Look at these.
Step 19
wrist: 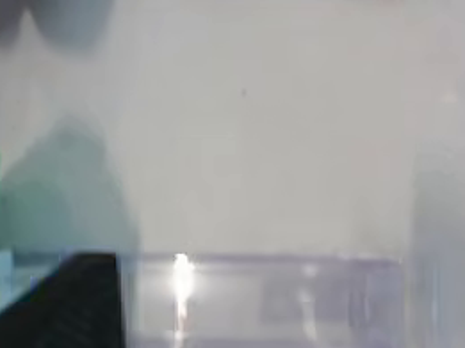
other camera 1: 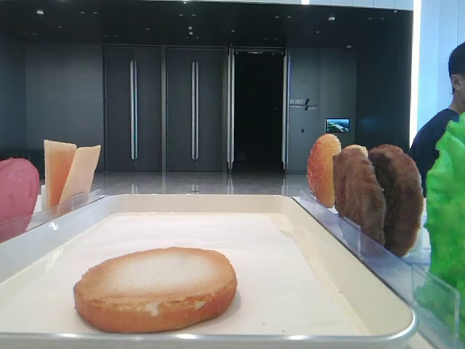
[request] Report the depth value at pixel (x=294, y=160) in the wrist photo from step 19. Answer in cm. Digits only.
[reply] 29.8
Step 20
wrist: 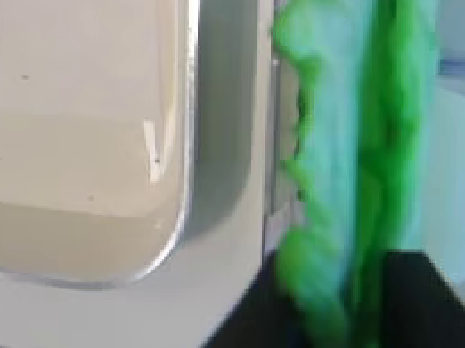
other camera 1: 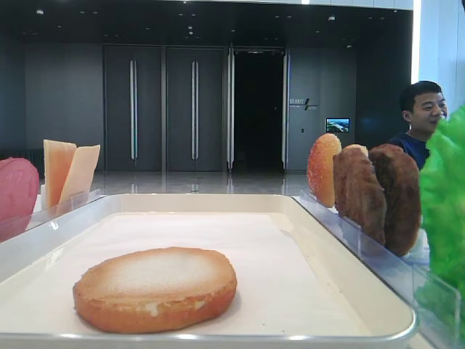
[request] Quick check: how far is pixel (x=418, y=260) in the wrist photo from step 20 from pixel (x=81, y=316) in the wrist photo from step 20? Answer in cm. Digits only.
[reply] 17.1
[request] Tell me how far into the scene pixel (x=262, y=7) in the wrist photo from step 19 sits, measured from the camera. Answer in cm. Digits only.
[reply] 30.0
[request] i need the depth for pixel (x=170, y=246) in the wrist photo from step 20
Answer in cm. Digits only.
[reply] 22.5
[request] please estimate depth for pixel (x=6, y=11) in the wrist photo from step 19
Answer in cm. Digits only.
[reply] 28.2
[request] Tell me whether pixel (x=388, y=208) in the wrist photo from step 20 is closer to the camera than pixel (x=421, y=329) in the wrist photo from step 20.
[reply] Nope.
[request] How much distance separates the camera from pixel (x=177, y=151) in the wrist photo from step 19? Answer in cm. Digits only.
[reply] 30.7
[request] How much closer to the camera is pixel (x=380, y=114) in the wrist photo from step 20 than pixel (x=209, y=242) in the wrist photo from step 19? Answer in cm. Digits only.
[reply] 17.8
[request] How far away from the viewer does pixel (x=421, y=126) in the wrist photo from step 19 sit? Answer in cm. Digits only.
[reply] 28.9
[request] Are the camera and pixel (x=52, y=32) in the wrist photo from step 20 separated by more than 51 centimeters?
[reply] Nope.
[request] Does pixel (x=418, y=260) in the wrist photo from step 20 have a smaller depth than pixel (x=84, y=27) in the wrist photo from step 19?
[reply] Yep.
